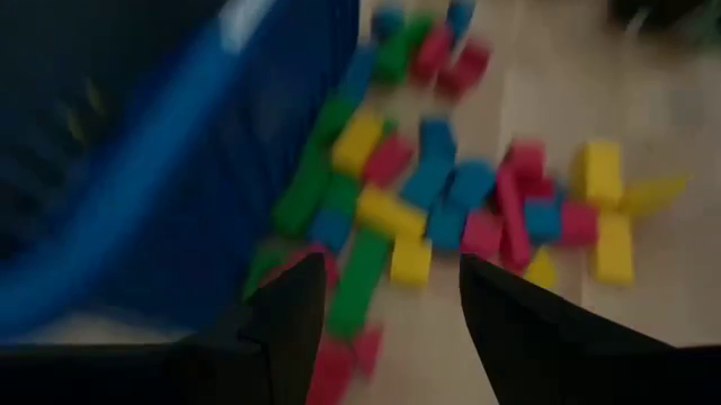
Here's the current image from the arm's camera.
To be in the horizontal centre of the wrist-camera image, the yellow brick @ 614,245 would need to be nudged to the left.
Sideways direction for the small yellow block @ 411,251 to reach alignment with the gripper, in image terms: left.
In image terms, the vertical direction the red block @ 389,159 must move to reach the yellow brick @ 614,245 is down.
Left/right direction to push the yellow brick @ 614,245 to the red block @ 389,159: left.
